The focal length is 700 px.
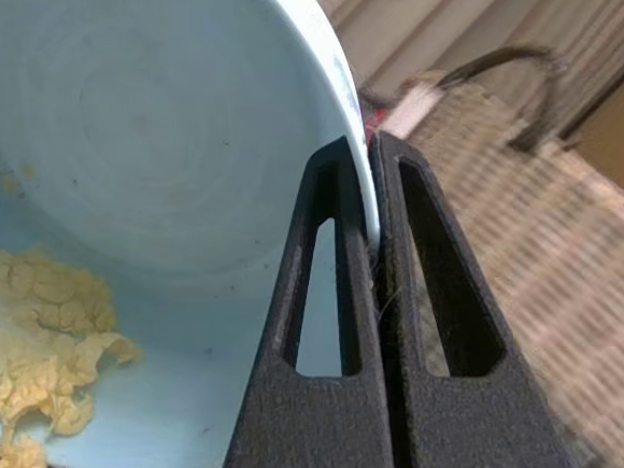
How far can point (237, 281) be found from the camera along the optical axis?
196 millimetres

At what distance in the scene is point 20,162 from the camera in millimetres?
189

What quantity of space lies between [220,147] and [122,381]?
0.222 ft

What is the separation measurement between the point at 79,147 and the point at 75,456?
7.9 centimetres

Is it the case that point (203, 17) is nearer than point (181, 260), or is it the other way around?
point (203, 17)

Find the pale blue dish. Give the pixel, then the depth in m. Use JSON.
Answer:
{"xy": [27, 119], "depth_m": 0.182}

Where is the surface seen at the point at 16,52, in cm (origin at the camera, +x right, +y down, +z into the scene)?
(-7.3, -4.5, 16.9)

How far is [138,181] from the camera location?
19.1cm

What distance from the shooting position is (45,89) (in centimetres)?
17.7

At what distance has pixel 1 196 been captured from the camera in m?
0.19

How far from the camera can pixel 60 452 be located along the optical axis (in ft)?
0.57

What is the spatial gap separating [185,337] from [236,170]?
1.96 inches

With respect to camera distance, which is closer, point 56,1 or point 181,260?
point 56,1

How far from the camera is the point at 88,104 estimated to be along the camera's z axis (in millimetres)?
179

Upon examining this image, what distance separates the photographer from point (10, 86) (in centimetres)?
17.5

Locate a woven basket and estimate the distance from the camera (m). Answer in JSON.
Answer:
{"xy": [608, 301], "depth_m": 0.478}

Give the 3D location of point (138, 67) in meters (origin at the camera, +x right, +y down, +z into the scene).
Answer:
(-0.044, -0.042, 0.171)

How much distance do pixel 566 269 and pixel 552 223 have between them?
34 millimetres
